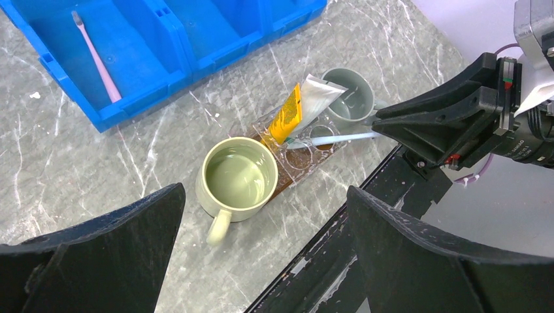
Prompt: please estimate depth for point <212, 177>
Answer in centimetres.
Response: Approx. 40.3 centimetres

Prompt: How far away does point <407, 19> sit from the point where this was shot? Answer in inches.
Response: Approx. 26.7 inches

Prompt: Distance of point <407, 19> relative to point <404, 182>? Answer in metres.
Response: Approx. 0.418 metres

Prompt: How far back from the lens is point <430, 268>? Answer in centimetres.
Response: Approx. 6.9 centimetres

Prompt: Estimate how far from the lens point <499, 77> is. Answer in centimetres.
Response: Approx. 22.9 centimetres

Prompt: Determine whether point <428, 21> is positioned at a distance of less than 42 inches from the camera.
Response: Yes

